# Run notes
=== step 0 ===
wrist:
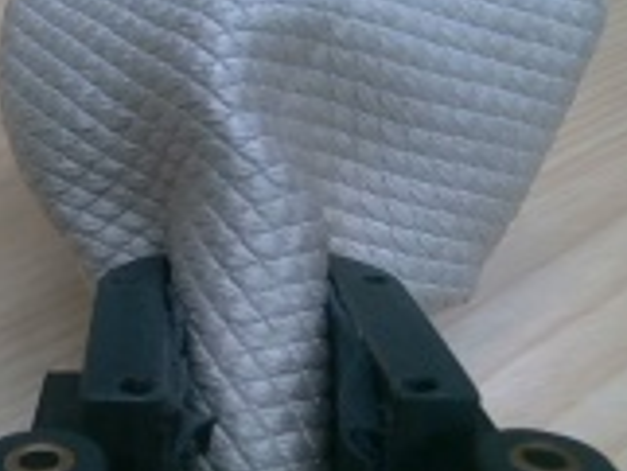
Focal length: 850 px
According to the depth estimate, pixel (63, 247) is 139 mm from the camera.
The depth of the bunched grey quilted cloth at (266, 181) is 93 mm.
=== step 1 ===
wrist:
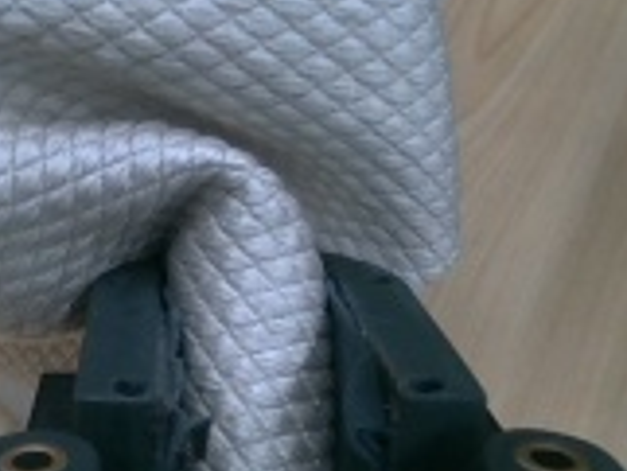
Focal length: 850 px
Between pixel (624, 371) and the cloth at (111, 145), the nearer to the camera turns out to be the cloth at (111, 145).
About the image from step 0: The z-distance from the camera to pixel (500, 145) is 114 mm.
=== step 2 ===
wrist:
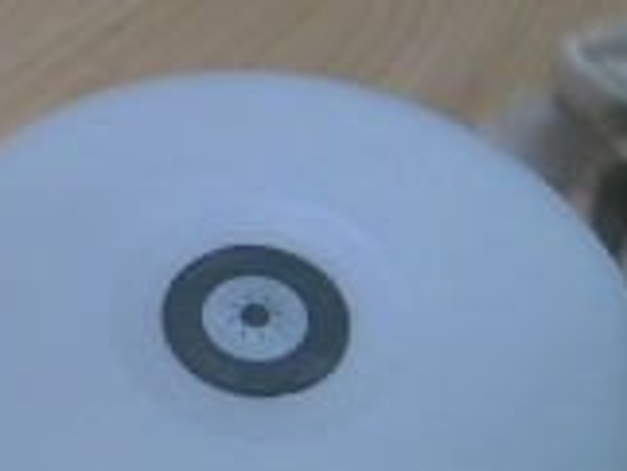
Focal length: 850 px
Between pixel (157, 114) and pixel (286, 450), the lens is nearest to pixel (286, 450).
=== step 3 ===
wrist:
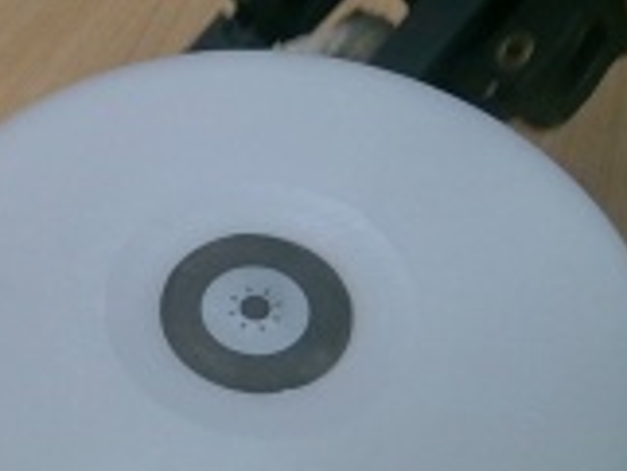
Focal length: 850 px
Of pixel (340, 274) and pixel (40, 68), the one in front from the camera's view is pixel (340, 274).
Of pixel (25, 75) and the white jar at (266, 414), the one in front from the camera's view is the white jar at (266, 414).
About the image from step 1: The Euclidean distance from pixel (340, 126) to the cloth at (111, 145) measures 23 mm.
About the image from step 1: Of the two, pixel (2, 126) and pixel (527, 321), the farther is pixel (527, 321).
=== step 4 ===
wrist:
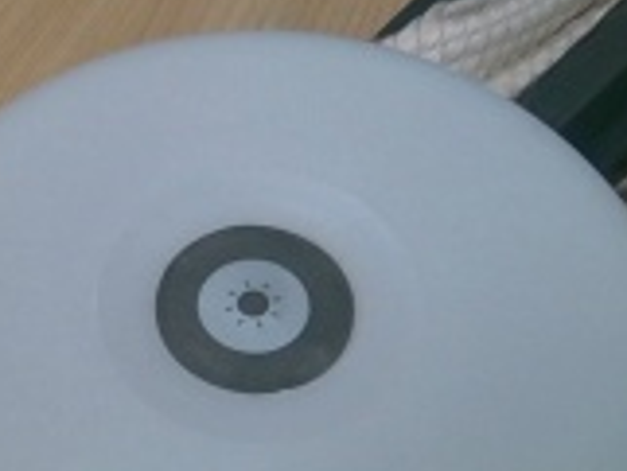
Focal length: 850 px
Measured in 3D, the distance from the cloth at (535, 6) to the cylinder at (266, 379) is 87 mm.
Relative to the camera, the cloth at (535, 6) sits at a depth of 136 mm.
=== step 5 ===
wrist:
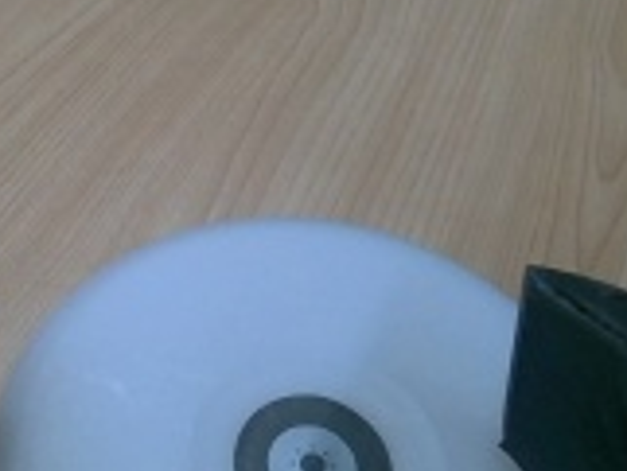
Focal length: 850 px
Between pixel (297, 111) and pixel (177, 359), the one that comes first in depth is pixel (177, 359).
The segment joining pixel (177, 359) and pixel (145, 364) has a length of 4 mm.
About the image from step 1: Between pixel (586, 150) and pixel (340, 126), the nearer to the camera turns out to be pixel (340, 126).
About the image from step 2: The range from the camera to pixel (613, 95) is 137 mm.
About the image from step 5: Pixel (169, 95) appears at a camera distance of 319 mm.
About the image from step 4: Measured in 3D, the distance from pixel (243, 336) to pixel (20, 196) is 27 mm.
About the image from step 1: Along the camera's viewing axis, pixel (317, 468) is 79 mm out.
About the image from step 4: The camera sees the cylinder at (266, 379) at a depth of 73 mm.
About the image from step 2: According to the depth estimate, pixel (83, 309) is 76 mm from the camera.
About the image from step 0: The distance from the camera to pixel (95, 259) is 104 mm.
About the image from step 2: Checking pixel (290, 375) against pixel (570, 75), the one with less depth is pixel (290, 375).
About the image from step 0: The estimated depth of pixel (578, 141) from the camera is 172 mm.
